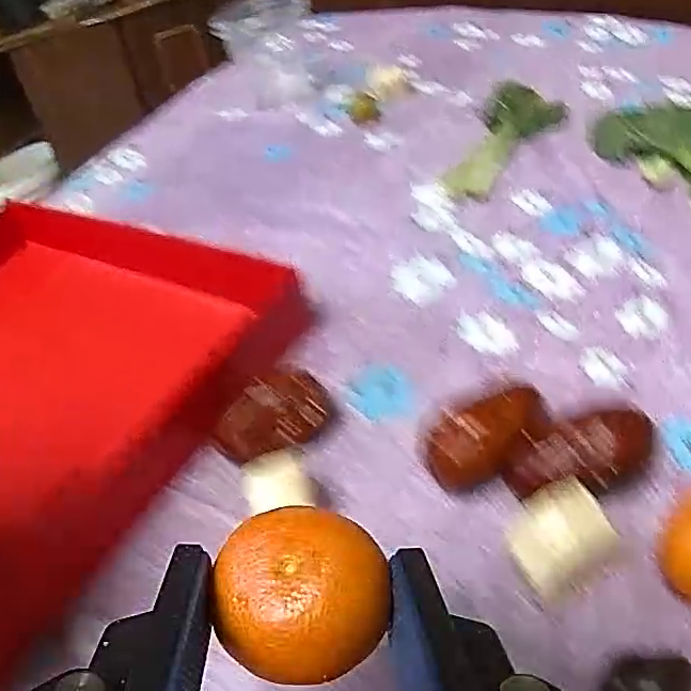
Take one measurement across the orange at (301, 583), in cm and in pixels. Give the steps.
True size ~ 3.2 cm
Edge pixels: (301, 506), (301, 684)
Size in pixels = 684 - 506 = 178 px
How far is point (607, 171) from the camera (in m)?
0.339
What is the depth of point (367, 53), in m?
0.561
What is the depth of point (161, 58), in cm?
141.4
